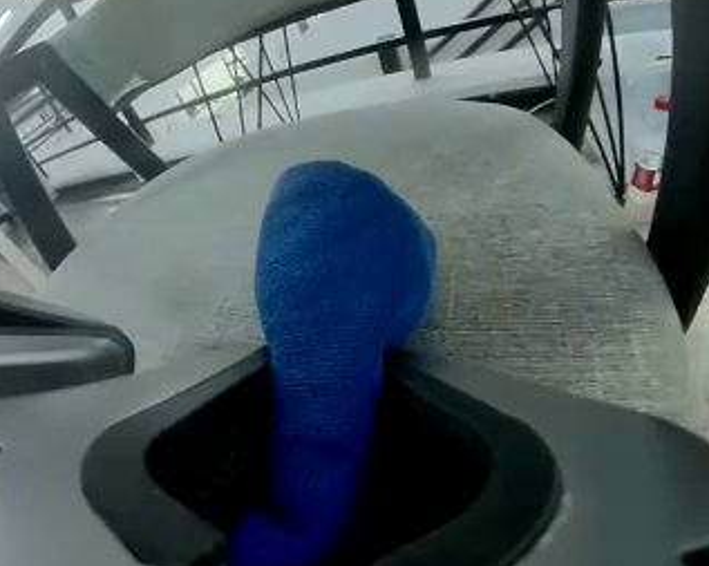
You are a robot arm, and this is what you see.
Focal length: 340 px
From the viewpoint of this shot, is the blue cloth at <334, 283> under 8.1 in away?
yep
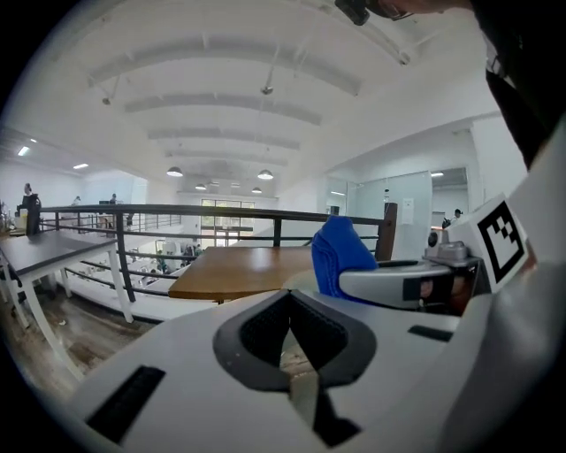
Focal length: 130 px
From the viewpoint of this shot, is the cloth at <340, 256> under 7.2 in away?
yep
